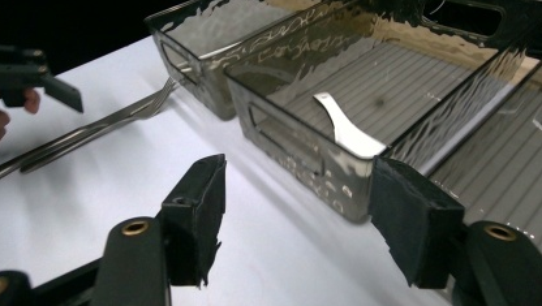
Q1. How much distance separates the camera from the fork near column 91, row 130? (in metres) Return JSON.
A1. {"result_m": 0.334}

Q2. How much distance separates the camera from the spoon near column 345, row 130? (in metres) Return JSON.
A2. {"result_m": 0.267}

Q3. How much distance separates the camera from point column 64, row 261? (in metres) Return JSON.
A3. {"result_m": 0.228}

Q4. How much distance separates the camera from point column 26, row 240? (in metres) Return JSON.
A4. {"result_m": 0.248}

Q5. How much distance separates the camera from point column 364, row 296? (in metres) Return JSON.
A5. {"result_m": 0.179}

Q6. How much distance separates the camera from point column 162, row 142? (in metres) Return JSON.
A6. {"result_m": 0.308}

